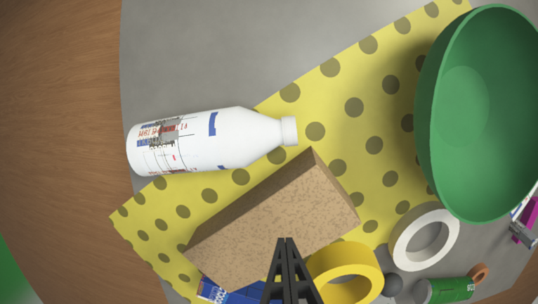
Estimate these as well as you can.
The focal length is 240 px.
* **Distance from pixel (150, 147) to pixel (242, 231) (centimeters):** 13
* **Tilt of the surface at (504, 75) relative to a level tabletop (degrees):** 40
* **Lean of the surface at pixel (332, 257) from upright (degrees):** 0
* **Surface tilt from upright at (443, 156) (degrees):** 58
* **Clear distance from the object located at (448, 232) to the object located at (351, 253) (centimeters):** 2
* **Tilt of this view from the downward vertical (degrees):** 19
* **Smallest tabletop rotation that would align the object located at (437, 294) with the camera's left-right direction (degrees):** 11
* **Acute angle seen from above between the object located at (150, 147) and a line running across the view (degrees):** 8
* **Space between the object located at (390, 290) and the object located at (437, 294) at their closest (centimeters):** 5
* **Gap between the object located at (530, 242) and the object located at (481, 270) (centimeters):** 9
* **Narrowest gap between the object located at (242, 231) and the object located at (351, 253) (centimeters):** 5
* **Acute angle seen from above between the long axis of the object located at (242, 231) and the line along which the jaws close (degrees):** 40
